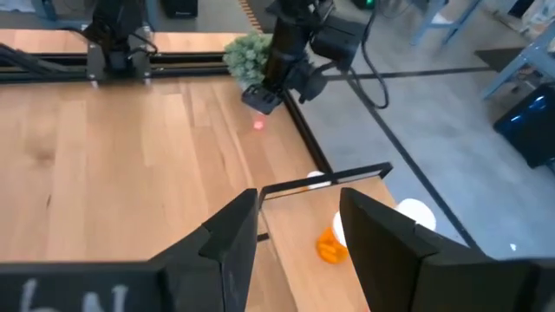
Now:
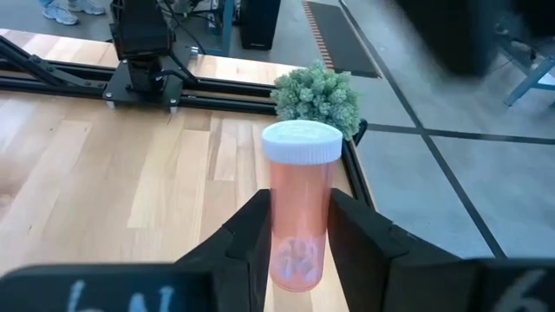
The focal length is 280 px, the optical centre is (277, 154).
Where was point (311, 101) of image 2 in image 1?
[255, 59]
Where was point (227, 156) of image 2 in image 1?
[200, 109]
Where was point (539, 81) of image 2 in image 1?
[432, 21]
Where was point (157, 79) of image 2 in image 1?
[129, 57]
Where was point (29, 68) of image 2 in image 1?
[18, 62]
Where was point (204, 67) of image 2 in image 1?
[158, 43]
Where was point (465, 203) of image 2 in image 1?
[386, 131]
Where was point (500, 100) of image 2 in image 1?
[406, 41]
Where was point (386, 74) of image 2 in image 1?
hidden
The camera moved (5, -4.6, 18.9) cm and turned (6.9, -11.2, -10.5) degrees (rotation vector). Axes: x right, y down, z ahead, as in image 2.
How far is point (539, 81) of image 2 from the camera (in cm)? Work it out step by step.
In image 1: (432, 21)
Lens distortion: small
With the camera's turn undone = (432, 21) rotated by (-6.9, 11.2, 10.5) degrees = (526, 82)
Parallax in x = 526 - 539 = -13 px
Pixels from centre = 526 - 277 = 249 px
Depth = (focal length · move right - pixels from centre · move ahead) / parallax = (280 · 5 - 249 · 18.9) / (-13) = (1400 - 4706.1) / (-13) = -3306.1 / (-13) = 254.3 cm
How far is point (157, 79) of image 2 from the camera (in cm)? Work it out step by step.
In image 1: (129, 57)
Lens distortion: small
With the camera's turn undone = (129, 57) rotated by (-6.9, 11.2, 10.5) degrees = (211, 81)
Parallax in x = 211 - 157 = 54 px
Pixels from centre = 211 - 277 = -66 px
Depth = (focal length · move right - pixels from centre · move ahead) / parallax = (280 · 5 - (-66) · 18.9) / 54 = (1400 - (-1247.4)) / 54 = 2647.4 / 54 = 49.0 cm
